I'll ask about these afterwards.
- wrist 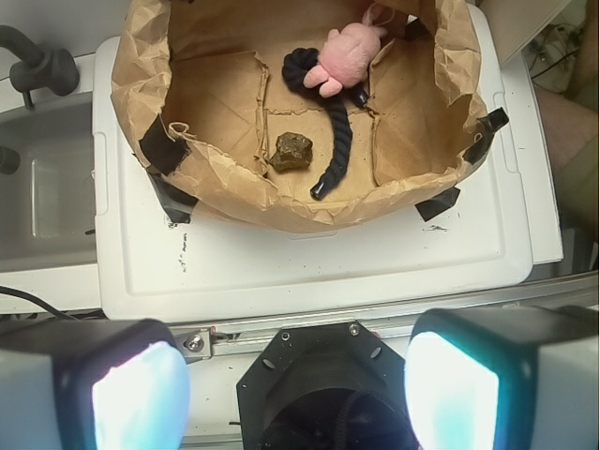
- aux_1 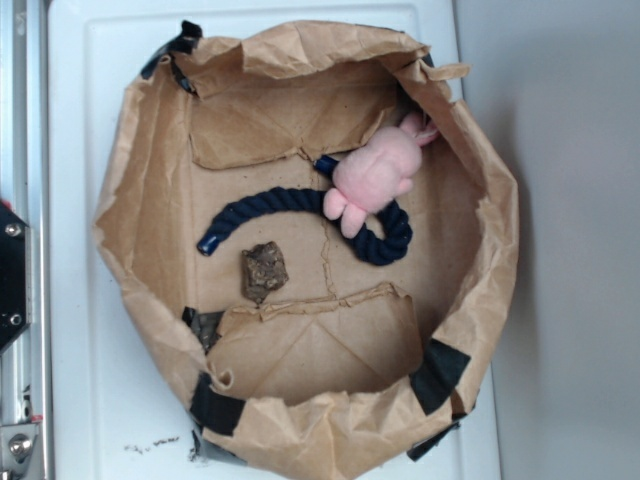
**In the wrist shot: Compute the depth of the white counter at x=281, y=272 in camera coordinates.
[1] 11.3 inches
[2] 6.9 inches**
[1]

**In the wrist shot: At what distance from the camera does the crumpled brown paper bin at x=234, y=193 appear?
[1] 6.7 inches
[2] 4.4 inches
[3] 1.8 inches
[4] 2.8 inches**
[1]

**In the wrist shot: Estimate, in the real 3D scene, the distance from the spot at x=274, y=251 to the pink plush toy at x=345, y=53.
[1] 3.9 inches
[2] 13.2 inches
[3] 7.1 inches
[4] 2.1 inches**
[3]

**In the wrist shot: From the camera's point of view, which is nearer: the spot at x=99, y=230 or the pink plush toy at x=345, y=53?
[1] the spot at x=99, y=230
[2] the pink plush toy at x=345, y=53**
[2]

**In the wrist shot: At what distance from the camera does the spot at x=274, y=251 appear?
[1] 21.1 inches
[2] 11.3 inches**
[2]

